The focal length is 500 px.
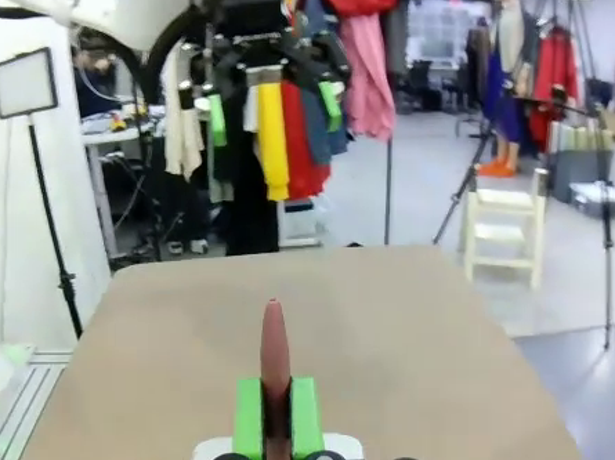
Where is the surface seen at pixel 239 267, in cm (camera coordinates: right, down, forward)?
(-11.6, 6.4, 85.5)

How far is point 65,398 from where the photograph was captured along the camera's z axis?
0.544m

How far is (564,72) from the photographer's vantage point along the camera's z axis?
354.2cm

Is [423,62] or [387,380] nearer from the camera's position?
[387,380]

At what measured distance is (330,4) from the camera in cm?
175.2

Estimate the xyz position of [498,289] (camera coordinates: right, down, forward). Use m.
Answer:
(1.050, 0.310, 2.609)

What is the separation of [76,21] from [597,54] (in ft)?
22.745

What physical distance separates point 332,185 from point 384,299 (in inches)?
134.66

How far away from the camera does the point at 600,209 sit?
3.551m

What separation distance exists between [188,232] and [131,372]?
2507 millimetres

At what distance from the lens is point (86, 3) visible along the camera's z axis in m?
0.531

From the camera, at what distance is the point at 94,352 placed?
2.076 ft

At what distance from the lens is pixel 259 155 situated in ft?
5.908

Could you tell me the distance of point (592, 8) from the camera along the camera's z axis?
5.422 m

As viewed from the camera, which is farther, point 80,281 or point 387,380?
point 80,281

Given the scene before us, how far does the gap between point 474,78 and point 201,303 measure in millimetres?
5479

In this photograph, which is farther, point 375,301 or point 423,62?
point 423,62

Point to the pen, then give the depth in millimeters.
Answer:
(272,343), 141 millimeters
